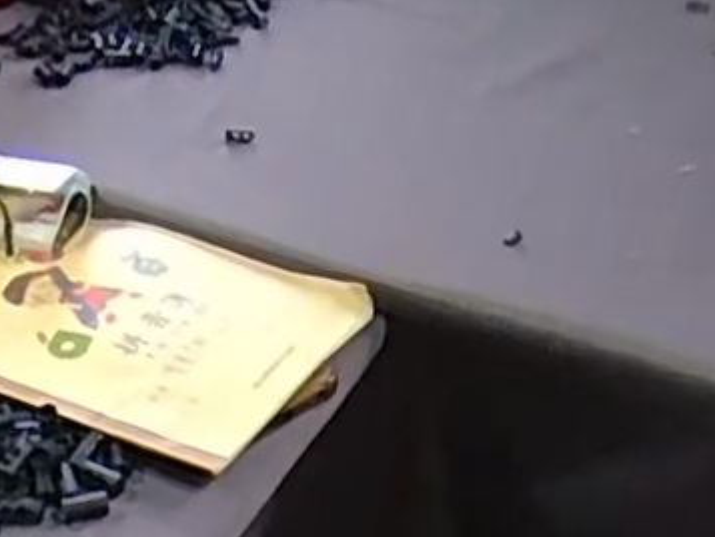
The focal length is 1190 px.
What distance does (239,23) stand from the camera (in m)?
0.859

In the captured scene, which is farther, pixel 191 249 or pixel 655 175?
pixel 655 175

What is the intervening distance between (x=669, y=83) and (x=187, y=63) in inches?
12.59

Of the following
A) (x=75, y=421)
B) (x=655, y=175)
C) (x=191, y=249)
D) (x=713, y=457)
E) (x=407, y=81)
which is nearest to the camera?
(x=75, y=421)

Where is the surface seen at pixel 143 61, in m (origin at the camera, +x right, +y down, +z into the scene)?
(-0.145, -0.139, 0.804)

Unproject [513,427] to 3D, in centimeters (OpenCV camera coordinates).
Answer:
(7.8, 8.0, 59.5)

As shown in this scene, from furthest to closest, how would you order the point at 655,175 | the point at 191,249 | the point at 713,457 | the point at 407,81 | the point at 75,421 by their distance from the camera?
the point at 407,81 → the point at 655,175 → the point at 191,249 → the point at 713,457 → the point at 75,421

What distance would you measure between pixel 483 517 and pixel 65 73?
38.7 centimetres

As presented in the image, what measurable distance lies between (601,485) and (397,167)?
0.233m

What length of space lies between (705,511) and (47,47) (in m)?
0.522

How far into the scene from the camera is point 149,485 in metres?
0.477

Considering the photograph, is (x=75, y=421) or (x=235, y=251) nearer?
(x=75, y=421)

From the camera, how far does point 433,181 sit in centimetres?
70.9

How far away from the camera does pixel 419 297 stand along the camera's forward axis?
22.48 inches

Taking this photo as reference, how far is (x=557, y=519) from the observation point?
622 millimetres

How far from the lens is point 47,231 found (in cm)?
61.9

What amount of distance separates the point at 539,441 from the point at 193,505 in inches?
7.78

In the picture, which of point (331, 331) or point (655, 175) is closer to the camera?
point (331, 331)

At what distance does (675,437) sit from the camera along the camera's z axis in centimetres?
54.8

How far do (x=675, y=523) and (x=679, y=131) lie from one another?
10.06 inches

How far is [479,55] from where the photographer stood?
35.49 inches

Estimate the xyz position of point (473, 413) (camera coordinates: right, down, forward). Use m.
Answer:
(0.058, 0.073, 0.601)

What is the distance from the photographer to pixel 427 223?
715 millimetres
